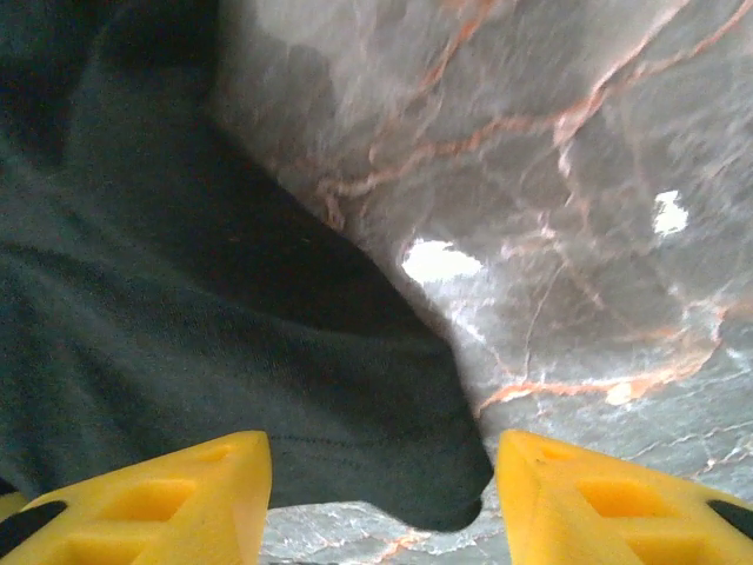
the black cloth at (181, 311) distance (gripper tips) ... 0.06 m.
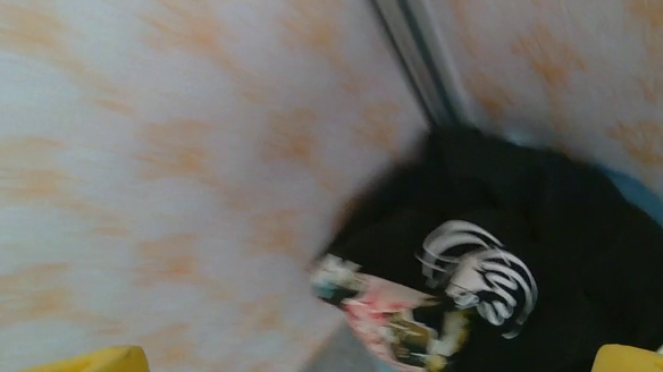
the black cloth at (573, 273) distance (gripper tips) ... 0.24 m.
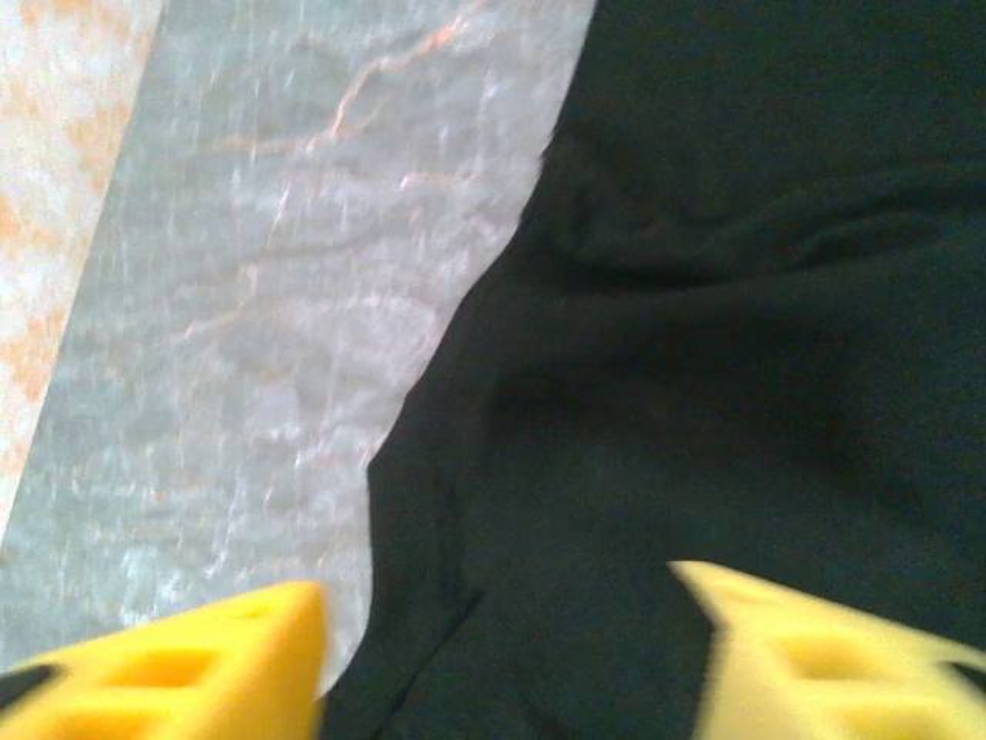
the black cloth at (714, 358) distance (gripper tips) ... 0.14 m.
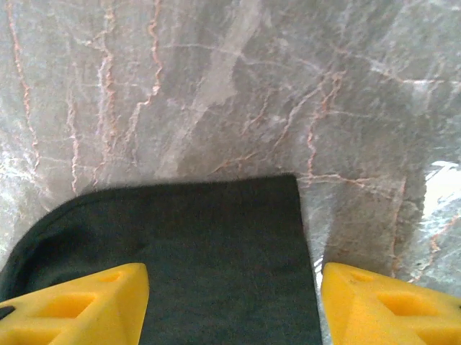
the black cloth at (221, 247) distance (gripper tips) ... 0.01 m.
